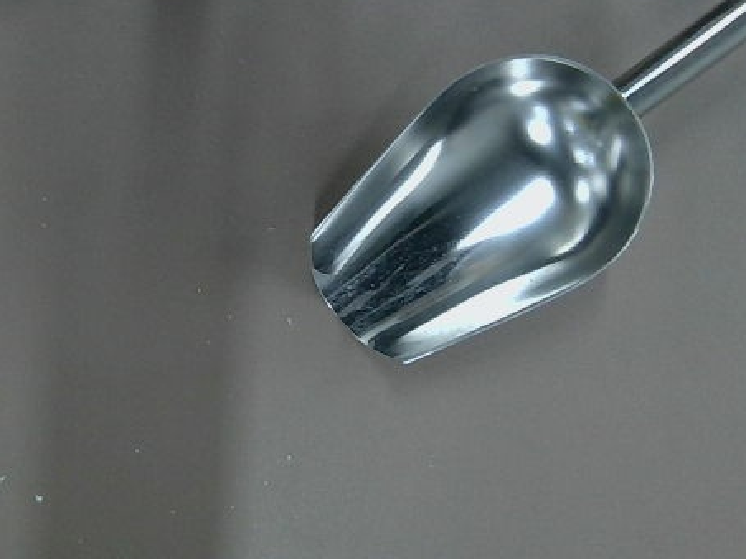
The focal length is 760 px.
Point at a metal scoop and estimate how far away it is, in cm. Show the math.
Location: (507, 195)
Endpoints: (513, 58), (649, 193)
Apparent size = sqrt((649 - 513)**2 + (193 - 58)**2) = 192 px
Real size ~ 7.7 cm
Distance from the camera = focal length * real size / apparent size = 760 * 7.7 / 192 = 30.5 cm
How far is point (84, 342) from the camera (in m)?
0.353
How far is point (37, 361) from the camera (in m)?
0.354
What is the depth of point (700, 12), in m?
0.343
